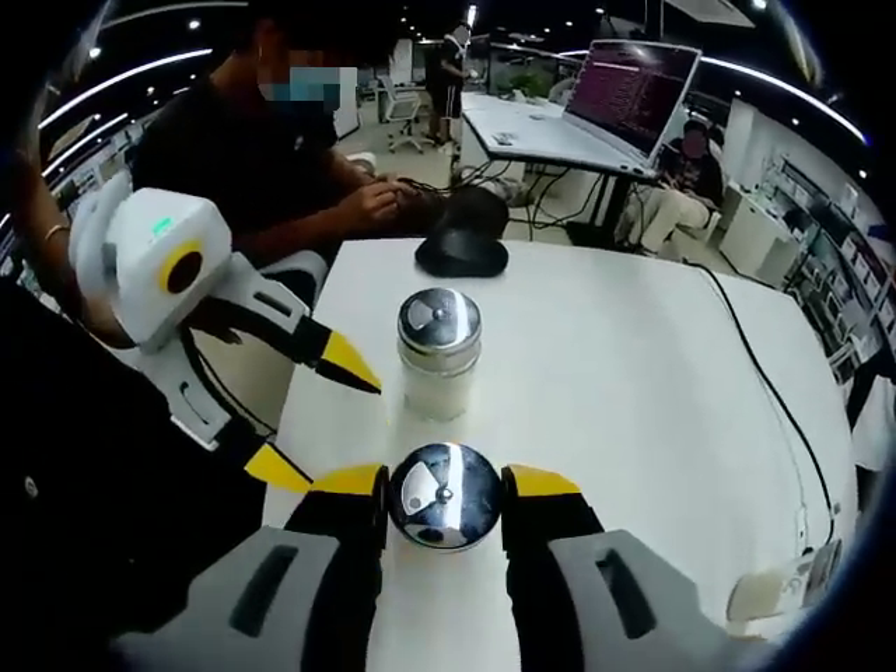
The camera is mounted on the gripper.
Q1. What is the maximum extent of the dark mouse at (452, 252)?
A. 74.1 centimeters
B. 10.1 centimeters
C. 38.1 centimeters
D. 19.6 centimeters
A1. B

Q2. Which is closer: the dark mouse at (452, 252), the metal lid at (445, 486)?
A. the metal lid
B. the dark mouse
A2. A

